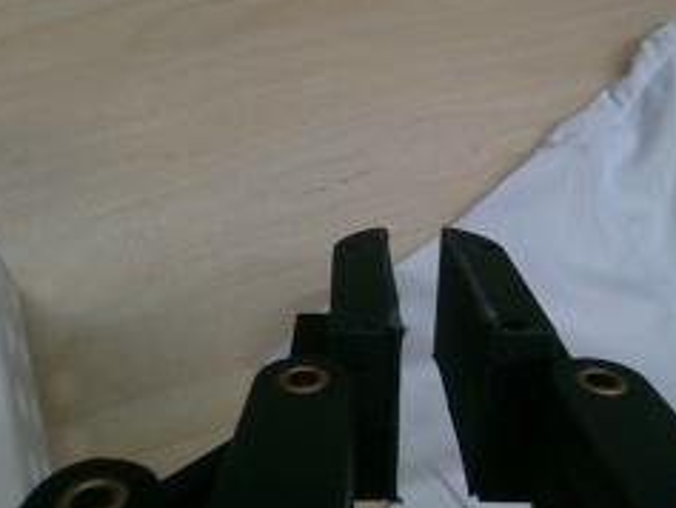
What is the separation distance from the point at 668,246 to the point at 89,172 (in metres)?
0.193

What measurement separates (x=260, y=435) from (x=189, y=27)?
7.06 inches

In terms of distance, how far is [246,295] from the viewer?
180 mm

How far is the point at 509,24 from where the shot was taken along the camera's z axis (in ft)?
0.779

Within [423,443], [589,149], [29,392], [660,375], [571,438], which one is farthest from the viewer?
[589,149]

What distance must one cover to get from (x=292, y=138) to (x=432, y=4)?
0.084 meters

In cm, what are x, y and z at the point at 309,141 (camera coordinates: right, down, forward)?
(-0.9, -3.7, 20.2)

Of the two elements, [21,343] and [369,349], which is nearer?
[369,349]

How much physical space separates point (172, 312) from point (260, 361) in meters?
0.028

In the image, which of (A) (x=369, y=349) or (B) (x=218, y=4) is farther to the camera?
(B) (x=218, y=4)

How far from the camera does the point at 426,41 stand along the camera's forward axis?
0.743 feet

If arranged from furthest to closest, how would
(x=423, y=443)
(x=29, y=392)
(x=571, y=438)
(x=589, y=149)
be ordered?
(x=589, y=149) > (x=423, y=443) > (x=29, y=392) > (x=571, y=438)

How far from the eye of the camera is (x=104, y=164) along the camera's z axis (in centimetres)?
18.7

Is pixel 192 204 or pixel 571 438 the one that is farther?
pixel 192 204

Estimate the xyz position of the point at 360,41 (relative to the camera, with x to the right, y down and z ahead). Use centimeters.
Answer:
(0.8, -7.7, 22.1)

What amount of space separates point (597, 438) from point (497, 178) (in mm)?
158

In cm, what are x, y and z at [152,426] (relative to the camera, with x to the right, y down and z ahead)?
(-4.8, 4.5, 16.3)

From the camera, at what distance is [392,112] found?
0.696 feet

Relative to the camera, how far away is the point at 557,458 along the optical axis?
71 mm

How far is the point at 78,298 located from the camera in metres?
0.171

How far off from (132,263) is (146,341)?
0.023 m

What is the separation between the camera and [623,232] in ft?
0.695

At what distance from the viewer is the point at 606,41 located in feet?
0.802
